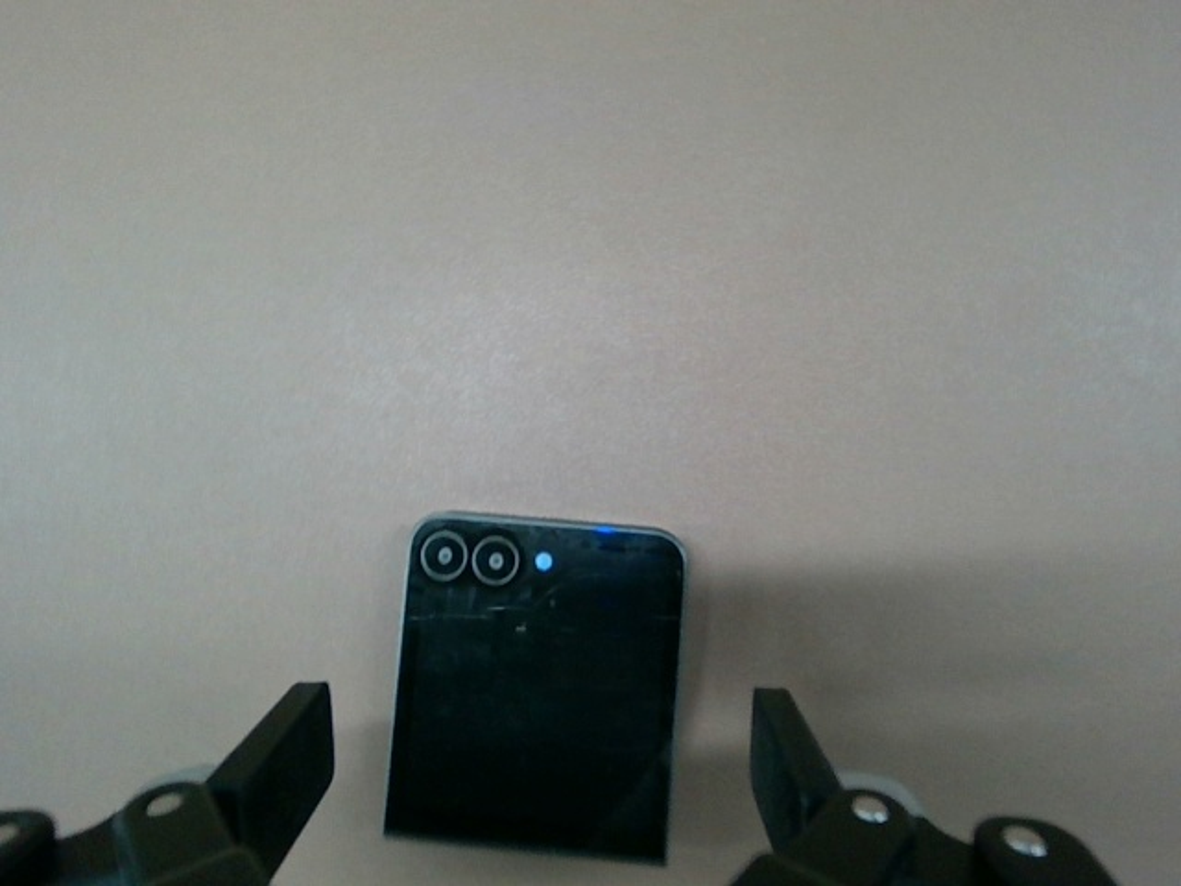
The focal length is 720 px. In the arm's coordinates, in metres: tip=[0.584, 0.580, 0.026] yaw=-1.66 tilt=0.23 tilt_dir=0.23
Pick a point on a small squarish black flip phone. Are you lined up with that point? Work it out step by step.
Small squarish black flip phone: pixel (534, 700)
Where the gripper would land: (557, 687)
Gap right in the picture: about -0.006 m
Gap up in the picture: about -0.004 m
Picture right, in the arm's axes = (cos(yaw), sin(yaw)) = (cos(-1.66), sin(-1.66)) = (-0.089, -0.996)
Picture up, in the arm's axes = (-sin(yaw), cos(yaw)) = (0.996, -0.089)
Move = gap right * picture right + gap up * picture up = -0.006 * (-0.089, -0.996) + (-0.004) * (0.996, -0.089) = (-0.003, 0.006) m
Goal = tip + move = (0.584, 0.580) + (-0.003, 0.006) = (0.581, 0.586) m
Length of the move = sqrt((-0.003)^2 + 0.006^2) = 0.007 m
Lined up (within 0.02 m)? 0.007 < 0.02, so yes
